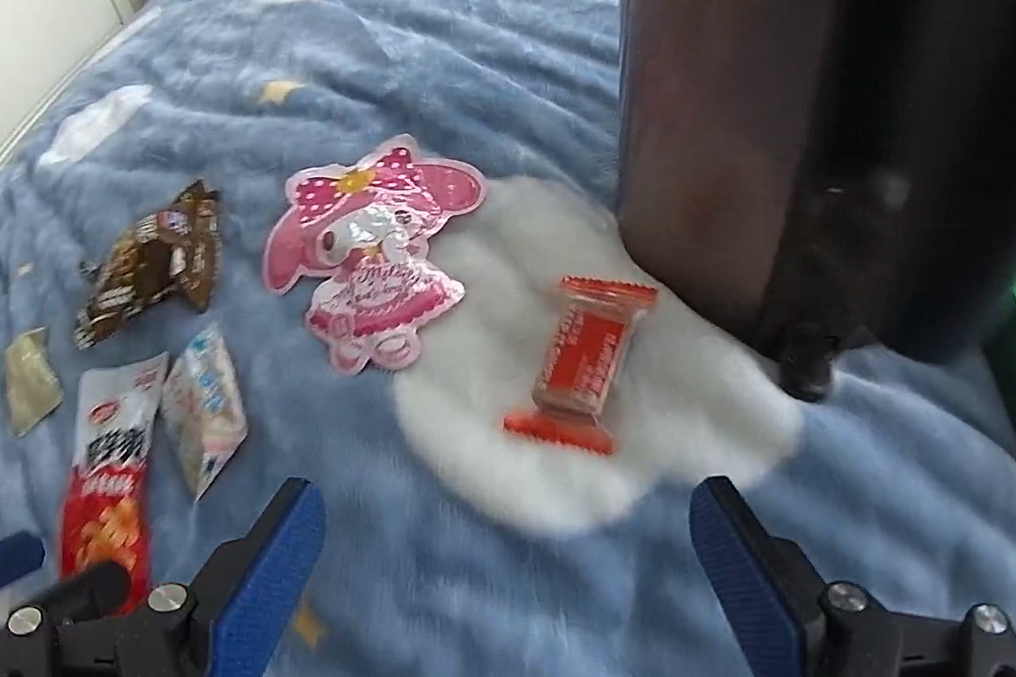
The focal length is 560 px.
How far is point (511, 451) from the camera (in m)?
0.174
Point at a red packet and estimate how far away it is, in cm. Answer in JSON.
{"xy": [570, 392], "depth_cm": 17.3}
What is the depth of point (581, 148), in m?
0.250
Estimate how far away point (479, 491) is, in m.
0.168
